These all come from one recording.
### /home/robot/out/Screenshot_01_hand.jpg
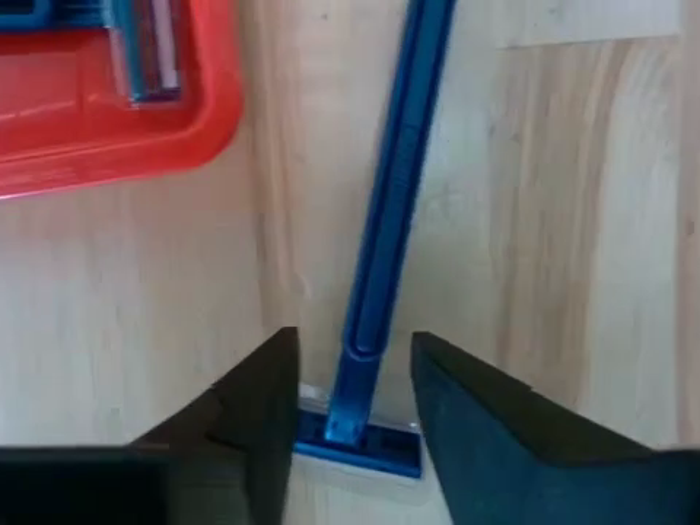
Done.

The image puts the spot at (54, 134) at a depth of 107 mm.
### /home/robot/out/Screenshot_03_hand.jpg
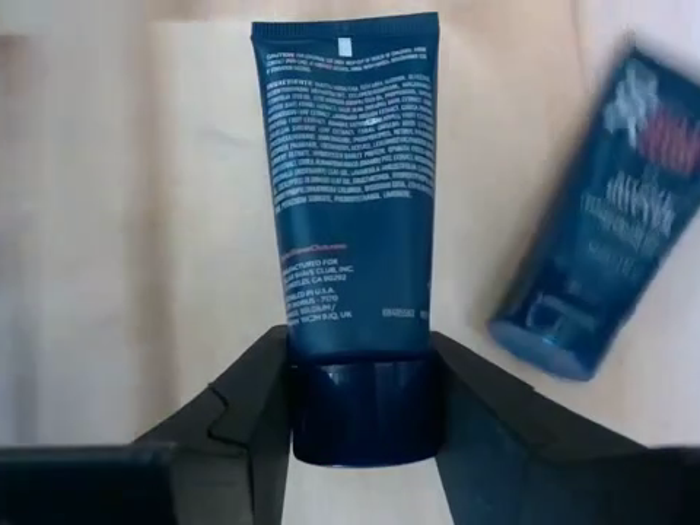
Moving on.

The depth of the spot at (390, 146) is 91 mm.
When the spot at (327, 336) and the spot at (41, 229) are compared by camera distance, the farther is the spot at (41, 229).
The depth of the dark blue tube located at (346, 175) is 89 mm.
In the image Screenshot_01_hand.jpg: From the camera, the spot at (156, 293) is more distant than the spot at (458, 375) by 33 mm.
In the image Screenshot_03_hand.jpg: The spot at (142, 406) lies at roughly 128 mm from the camera.
